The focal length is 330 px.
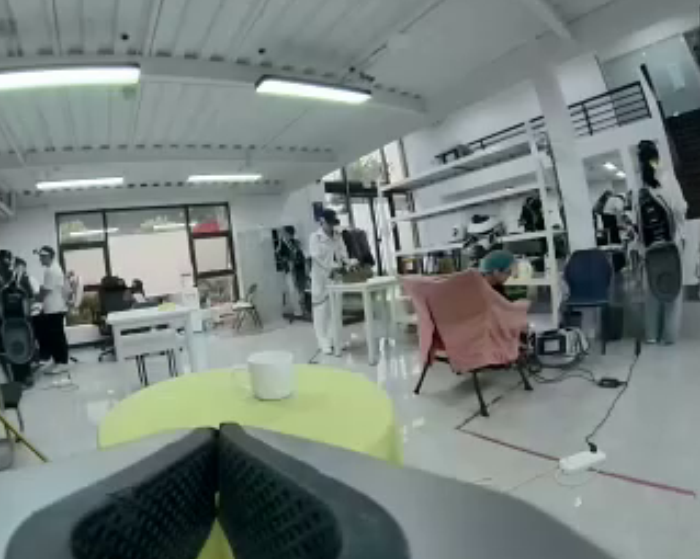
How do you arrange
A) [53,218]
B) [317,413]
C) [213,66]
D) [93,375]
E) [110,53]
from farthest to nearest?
[53,218], [93,375], [213,66], [110,53], [317,413]

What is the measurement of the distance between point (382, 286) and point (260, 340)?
2154 millimetres

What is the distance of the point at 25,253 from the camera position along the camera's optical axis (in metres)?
3.607

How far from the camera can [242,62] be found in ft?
9.113

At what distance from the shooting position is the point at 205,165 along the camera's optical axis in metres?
4.736

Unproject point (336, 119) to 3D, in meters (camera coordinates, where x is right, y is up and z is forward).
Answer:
(-0.083, 2.317, 4.686)

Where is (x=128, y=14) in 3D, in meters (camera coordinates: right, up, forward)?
(-1.451, 2.025, 1.657)

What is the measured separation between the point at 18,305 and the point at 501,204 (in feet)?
18.921

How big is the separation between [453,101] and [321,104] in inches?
69.18

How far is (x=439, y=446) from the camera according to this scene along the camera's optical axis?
188.7cm

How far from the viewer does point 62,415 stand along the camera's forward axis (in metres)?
2.085

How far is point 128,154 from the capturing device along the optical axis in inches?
147.99

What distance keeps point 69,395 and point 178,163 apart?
361.8 centimetres

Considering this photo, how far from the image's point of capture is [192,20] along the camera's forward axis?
1.998m

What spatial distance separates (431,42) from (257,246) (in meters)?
4.006

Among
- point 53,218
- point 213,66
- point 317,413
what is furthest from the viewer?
point 53,218

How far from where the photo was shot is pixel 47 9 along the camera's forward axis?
1230 millimetres

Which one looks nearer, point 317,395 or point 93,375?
point 317,395

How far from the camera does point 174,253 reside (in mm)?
4930

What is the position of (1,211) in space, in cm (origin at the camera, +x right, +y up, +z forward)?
(-530.2, 107.7, 320.5)

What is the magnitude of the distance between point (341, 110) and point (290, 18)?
207.7 cm

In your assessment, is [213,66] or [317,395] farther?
[213,66]

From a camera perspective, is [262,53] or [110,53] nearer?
[110,53]
